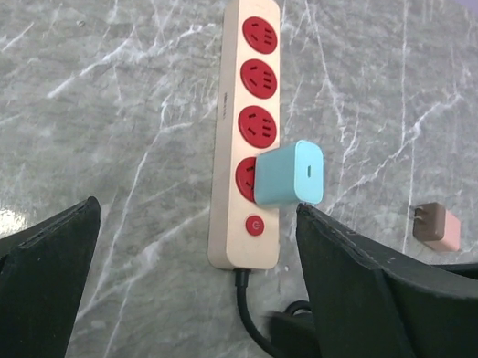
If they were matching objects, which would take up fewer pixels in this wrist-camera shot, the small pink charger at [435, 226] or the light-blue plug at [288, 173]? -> the small pink charger
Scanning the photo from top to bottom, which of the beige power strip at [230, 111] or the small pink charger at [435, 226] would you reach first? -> the beige power strip
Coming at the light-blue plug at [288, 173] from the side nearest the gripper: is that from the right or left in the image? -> left
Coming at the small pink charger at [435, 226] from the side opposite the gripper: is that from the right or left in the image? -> right
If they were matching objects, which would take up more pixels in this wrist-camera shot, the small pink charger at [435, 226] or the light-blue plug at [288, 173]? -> the light-blue plug
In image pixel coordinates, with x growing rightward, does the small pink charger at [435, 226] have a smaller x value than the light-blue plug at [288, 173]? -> no
